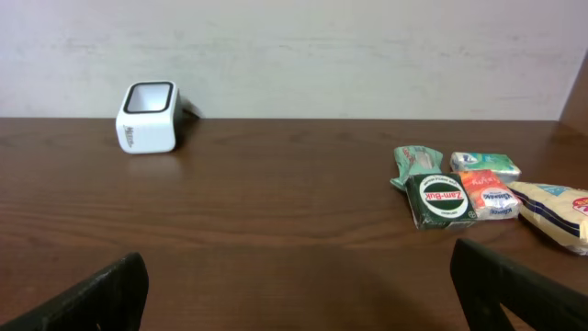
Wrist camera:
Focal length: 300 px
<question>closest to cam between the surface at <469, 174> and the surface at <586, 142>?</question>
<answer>the surface at <469, 174></answer>
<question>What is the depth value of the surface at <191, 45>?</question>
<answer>0.540 m</answer>
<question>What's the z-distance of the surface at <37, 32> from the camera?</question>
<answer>0.531 m</answer>
